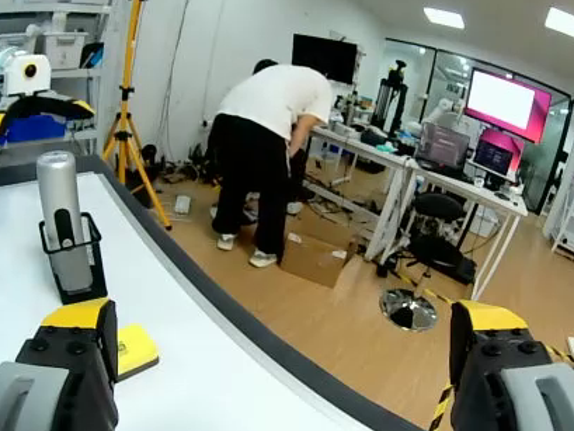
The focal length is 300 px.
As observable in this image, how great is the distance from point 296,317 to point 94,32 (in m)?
2.375

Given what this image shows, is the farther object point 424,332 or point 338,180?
point 338,180

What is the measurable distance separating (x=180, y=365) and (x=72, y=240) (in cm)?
19.4

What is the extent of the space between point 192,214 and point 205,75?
57.78 inches

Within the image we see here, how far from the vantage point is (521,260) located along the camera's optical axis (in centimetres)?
236.3

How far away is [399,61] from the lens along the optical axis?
3635 mm

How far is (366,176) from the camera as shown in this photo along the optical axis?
3.822 m

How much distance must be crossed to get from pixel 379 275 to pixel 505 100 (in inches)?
57.67

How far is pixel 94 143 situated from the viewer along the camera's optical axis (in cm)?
176.4

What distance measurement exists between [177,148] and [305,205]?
4.547ft

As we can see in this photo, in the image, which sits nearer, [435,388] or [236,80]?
[435,388]

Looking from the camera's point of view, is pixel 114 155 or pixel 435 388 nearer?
pixel 435 388

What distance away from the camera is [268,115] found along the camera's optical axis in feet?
4.205

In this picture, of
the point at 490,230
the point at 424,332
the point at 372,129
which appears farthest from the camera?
the point at 490,230

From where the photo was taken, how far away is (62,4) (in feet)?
3.235

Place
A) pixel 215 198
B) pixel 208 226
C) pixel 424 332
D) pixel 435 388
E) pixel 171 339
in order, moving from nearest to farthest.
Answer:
1. pixel 171 339
2. pixel 435 388
3. pixel 424 332
4. pixel 208 226
5. pixel 215 198

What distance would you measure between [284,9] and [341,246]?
2.882 m

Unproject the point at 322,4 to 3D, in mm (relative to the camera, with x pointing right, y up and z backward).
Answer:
(505, 2895, -3334)

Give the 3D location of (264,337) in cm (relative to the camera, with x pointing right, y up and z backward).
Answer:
(-2.9, -16.2, -36.8)

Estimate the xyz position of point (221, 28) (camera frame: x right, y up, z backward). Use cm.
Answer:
(-66.6, 184.3, -247.6)

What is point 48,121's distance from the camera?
50.63 inches

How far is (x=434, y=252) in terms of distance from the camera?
1.396m

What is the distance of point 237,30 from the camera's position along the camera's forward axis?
2625 mm
